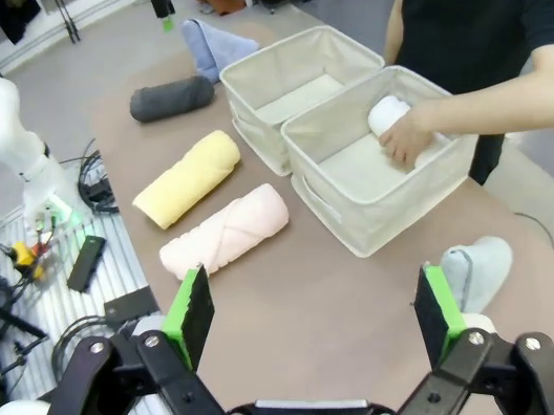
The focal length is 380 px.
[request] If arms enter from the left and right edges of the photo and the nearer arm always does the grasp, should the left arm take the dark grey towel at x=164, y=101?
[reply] yes
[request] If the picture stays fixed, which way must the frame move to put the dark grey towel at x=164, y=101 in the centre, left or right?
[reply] left
